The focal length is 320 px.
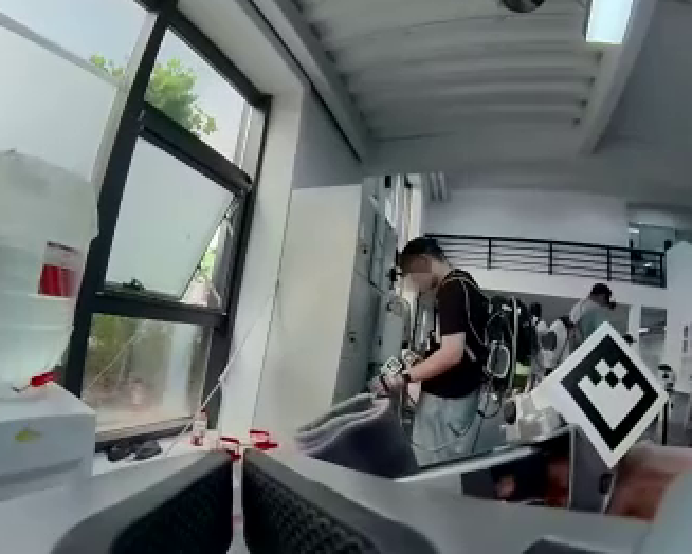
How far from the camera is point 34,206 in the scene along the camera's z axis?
386mm

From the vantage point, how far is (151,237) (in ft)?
4.255

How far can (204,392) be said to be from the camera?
5.654 feet

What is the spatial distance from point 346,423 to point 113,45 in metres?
1.697

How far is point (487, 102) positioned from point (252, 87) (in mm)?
1768

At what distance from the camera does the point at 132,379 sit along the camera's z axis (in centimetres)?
129.2

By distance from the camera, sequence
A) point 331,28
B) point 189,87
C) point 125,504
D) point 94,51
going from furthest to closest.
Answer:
point 331,28
point 189,87
point 94,51
point 125,504

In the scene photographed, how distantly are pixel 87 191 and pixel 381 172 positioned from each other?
9.219 ft

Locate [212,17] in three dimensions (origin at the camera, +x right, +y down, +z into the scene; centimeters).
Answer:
(-60.1, -142.1, 136.5)

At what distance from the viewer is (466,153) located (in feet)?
9.245

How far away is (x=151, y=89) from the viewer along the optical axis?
1.240 m

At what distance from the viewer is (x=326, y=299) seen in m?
1.658

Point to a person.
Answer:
[456,349]

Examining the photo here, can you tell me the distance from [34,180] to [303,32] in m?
1.912

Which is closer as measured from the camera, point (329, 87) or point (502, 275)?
point (329, 87)

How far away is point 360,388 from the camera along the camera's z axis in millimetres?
1977

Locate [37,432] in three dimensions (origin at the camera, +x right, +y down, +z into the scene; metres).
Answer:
(-0.523, 0.286, 0.353)
